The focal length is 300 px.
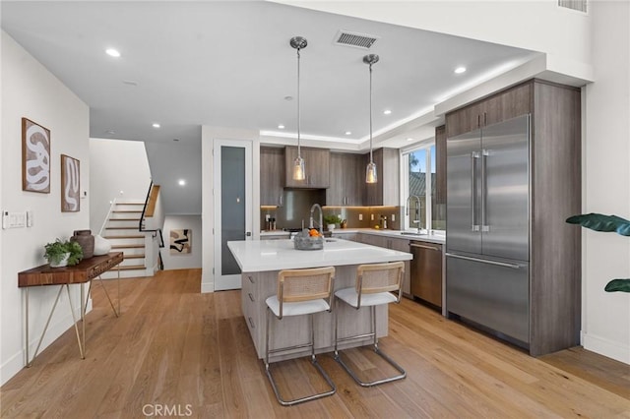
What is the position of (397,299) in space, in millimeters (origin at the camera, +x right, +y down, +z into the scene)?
(694, 760, 2551)

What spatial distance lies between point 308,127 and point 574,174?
356cm

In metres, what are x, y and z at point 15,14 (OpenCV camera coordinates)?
(-2.10, -1.37, 2.12)

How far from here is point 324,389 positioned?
2.25 metres

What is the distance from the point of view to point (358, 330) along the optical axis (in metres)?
2.95

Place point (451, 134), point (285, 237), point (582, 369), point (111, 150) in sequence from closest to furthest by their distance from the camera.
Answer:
point (582, 369) < point (451, 134) < point (285, 237) < point (111, 150)

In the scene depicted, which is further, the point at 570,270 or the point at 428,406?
the point at 570,270

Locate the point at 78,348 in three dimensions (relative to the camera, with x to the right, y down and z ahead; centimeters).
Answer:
(-231, 136, 294)

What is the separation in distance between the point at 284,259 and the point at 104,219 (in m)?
7.53

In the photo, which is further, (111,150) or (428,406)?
(111,150)

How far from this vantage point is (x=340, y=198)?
621cm

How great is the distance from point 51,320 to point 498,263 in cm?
457

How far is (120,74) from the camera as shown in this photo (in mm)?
3035

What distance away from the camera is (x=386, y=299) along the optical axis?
100 inches

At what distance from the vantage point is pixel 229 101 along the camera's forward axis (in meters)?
3.85

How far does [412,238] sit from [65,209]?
4332mm

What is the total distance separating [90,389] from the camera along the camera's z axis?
227 cm

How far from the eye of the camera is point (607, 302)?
9.07 ft

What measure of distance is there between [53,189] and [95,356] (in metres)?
1.75

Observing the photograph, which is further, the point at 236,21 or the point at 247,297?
the point at 247,297

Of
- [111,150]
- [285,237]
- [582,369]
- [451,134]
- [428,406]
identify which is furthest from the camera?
[111,150]

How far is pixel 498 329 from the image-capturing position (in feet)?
10.0

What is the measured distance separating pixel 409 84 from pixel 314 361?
299cm
